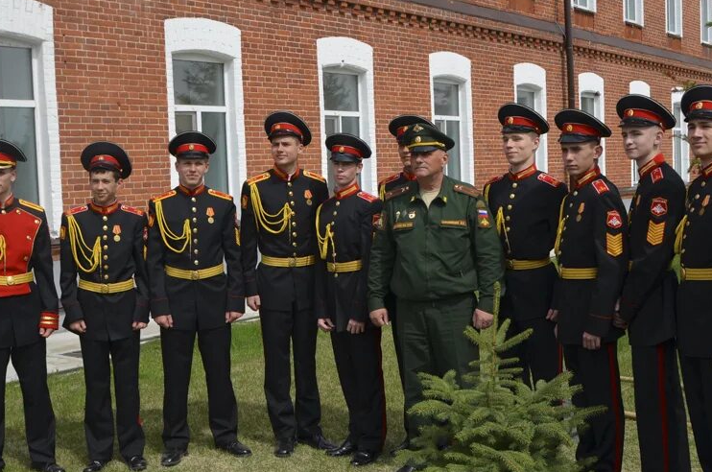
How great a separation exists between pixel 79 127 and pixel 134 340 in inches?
188

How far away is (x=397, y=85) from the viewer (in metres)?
14.0

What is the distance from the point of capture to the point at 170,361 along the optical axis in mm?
6149

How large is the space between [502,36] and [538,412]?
1321 centimetres

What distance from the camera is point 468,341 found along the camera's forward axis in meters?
5.51

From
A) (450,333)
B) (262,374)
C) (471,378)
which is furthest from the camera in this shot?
(262,374)

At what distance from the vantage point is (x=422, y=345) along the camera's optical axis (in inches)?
217

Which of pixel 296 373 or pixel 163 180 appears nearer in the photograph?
pixel 296 373

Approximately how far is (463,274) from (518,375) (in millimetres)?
729

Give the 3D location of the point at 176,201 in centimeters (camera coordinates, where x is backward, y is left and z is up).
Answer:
(-608, 122, 23)

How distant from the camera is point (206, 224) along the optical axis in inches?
239

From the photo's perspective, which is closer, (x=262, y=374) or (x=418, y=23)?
(x=262, y=374)

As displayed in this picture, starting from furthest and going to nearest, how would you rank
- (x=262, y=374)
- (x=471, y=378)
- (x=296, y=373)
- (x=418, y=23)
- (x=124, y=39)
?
(x=418, y=23)
(x=124, y=39)
(x=262, y=374)
(x=296, y=373)
(x=471, y=378)

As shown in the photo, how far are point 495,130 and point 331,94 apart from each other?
4.29m

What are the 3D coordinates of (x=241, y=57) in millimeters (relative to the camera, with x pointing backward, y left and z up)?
(-11623, 1487, 2328)

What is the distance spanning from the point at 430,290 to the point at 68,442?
9.99 feet

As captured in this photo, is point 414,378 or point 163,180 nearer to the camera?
point 414,378

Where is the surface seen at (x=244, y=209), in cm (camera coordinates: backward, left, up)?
(-633, 79, 19)

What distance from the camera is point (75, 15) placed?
32.8 feet

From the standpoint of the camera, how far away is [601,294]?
482 cm

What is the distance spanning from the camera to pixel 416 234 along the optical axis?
541 centimetres

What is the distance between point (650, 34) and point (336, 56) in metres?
12.5

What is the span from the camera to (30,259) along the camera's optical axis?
229 inches
